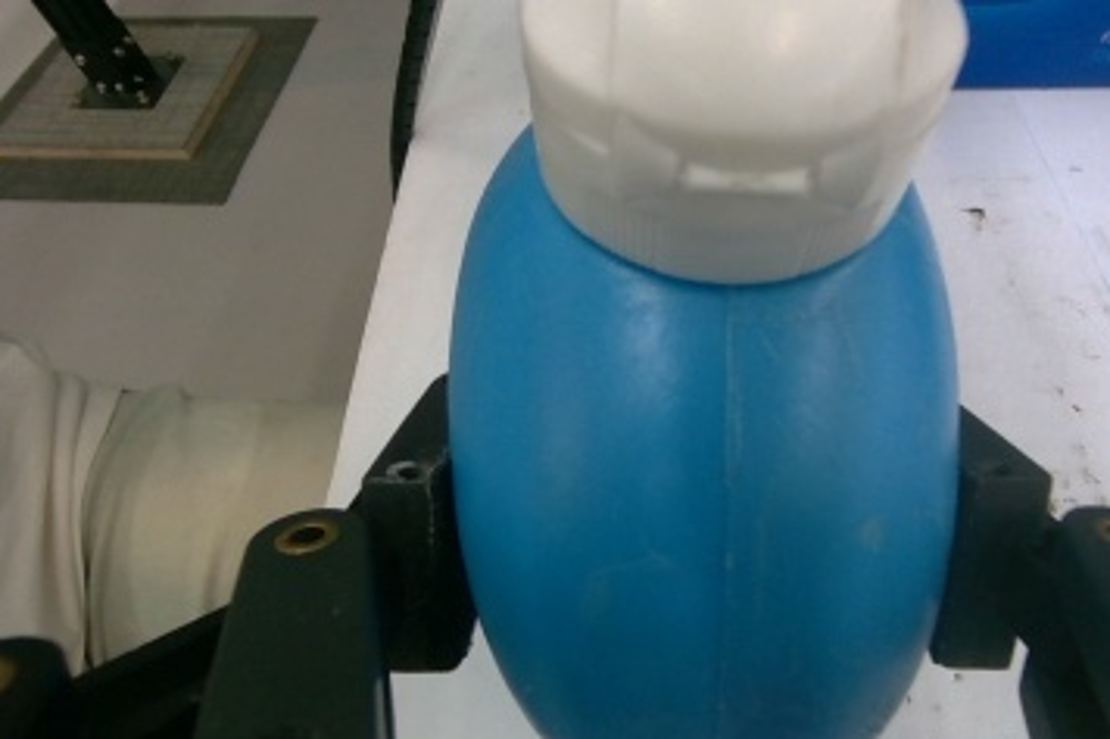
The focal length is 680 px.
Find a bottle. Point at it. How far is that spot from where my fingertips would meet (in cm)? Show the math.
Where the fingertips would meet: pixel (667, 413), depth ≈ 11.2 cm
Bottle: pixel (703, 381), depth ≈ 6.4 cm
Forward = object depth − fingertip depth = 6.4 − 11.2 = -4.8 cm
Right of the fingertips ≈ 0.0 cm
Down from the fingertips ≈ -0.6 cm
Straight-line distance = √(forward² + right² + down²) = √((-4.8)² + 0.0² + (-0.6)²) = 4.8 cm
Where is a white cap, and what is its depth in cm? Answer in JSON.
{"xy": [737, 116], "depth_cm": 5.2}
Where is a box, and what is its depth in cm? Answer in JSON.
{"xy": [1049, 42], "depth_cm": 31.7}
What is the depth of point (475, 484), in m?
0.07
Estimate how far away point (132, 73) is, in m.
1.43
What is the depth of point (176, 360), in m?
1.11
